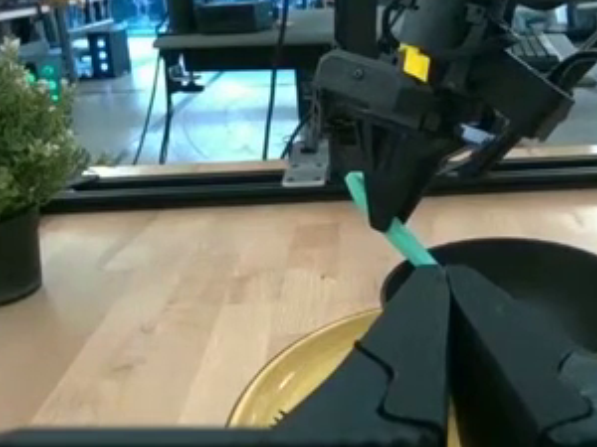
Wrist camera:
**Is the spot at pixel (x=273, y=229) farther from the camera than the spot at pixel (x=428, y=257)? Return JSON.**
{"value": true}

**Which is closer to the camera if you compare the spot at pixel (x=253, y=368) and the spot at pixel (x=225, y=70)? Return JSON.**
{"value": "spot at pixel (x=253, y=368)"}

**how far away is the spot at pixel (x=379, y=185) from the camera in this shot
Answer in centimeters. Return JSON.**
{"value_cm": 39.8}

